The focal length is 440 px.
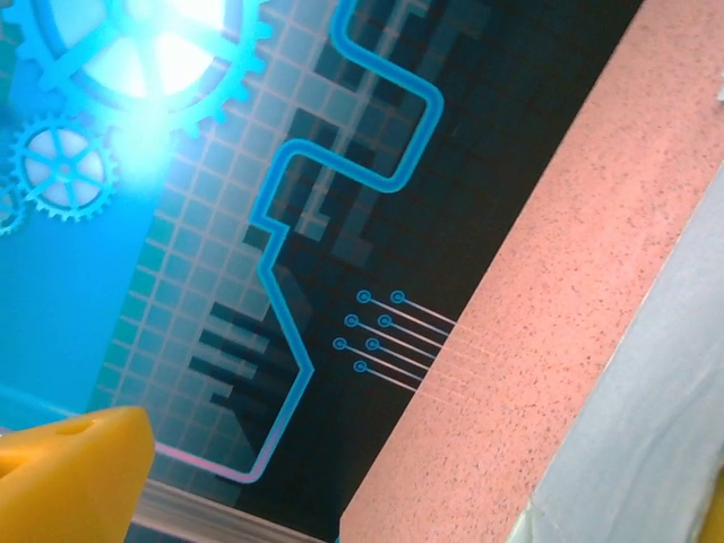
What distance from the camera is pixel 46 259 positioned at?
551 mm

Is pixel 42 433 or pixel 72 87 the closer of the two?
pixel 42 433

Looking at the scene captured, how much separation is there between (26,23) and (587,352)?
641 millimetres

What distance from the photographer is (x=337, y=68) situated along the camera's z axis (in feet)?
1.606

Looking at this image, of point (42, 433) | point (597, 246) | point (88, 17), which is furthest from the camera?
point (88, 17)

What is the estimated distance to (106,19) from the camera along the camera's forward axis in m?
0.473

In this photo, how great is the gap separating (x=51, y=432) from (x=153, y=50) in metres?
0.520

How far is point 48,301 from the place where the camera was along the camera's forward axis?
0.567 meters

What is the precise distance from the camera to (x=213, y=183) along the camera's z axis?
0.527m

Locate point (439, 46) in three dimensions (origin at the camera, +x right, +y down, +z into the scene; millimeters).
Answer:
(85, -246, 481)

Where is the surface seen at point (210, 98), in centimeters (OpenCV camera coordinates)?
(-17.2, -19.6, 49.9)

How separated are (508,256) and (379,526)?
358 millimetres

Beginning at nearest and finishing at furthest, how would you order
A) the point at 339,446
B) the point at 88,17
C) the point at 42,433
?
the point at 42,433 → the point at 88,17 → the point at 339,446

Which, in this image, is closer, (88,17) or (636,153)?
(636,153)

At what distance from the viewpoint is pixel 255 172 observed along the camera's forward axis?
52.3 centimetres

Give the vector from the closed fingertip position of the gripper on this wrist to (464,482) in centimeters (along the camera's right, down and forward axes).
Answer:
(9.2, 15.9, 30.6)

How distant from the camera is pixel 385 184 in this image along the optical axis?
52.6cm

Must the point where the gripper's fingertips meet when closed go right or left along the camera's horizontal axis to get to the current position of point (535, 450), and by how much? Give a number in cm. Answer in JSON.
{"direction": "right", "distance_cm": 12.9}

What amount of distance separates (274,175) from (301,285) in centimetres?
14.0

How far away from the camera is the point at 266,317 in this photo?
576 mm

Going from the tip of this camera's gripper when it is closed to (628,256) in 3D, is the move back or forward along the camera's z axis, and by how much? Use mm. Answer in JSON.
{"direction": "forward", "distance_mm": 231}

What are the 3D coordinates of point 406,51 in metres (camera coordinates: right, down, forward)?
(0.049, -0.242, 0.483)

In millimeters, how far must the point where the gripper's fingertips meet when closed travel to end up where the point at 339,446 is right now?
583

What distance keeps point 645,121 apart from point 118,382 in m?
0.685

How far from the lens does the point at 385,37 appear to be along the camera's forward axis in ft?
1.574

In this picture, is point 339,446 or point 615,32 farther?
point 339,446
